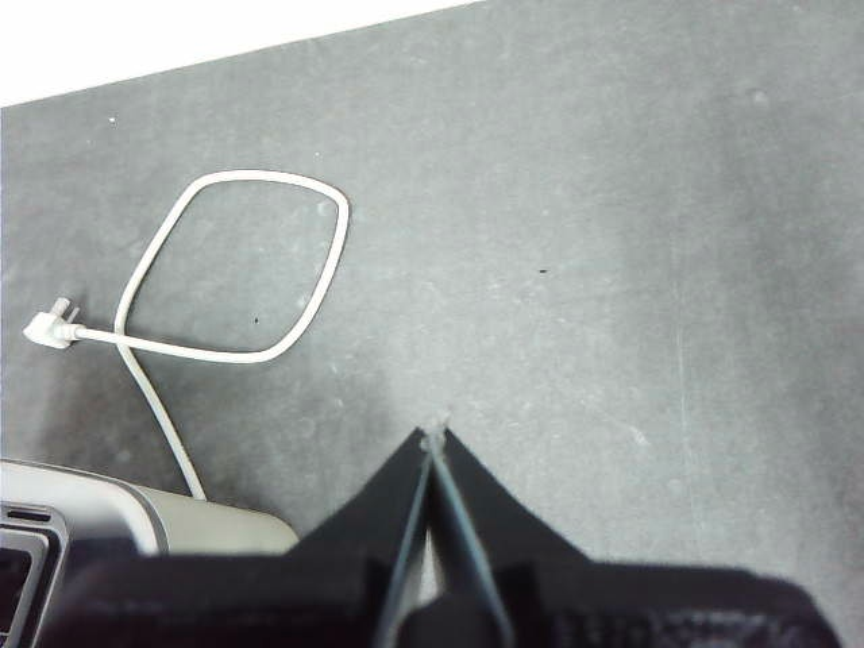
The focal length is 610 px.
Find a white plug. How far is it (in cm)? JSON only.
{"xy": [49, 330], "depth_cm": 48.3}
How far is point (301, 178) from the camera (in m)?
0.512
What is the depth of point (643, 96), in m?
0.486
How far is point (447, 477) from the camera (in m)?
0.105
